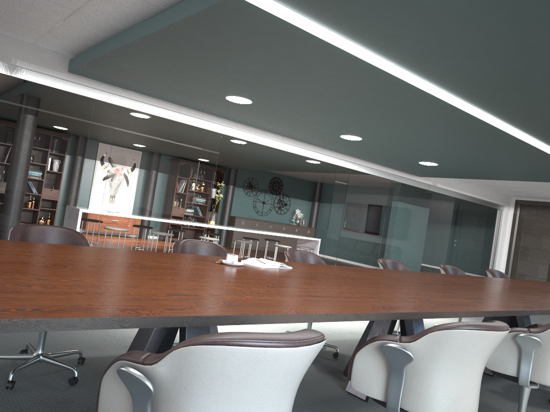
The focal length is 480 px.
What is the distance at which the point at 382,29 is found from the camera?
7.93 ft

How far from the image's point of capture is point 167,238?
533cm

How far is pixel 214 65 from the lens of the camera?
3489 millimetres

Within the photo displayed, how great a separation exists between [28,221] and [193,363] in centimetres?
403

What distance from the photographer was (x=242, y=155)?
8913mm

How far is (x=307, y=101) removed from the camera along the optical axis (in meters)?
4.12

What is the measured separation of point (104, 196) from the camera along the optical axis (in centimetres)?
484

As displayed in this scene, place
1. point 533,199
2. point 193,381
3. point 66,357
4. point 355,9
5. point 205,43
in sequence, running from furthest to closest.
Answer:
point 533,199 → point 205,43 → point 66,357 → point 355,9 → point 193,381

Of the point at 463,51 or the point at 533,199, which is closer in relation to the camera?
the point at 463,51

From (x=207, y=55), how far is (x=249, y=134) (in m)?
2.62

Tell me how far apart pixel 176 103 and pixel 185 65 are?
150 cm

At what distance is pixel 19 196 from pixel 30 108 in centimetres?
81

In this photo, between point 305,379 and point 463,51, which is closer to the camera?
point 463,51

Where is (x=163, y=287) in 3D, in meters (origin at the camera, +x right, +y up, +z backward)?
(-0.39, -0.29, -1.68)

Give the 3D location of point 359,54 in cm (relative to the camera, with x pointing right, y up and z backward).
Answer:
(49, 88, -278)

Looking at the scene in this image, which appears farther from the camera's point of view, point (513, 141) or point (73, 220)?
point (73, 220)

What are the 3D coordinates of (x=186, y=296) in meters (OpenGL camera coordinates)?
(-0.29, -0.30, -1.58)

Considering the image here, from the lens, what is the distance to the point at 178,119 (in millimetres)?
5265

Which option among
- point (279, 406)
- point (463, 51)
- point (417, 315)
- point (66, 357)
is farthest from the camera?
point (66, 357)

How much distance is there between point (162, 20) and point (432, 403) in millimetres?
2530

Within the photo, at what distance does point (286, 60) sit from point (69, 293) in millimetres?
2243

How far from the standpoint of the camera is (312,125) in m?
5.13

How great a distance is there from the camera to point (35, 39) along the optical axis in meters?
4.09
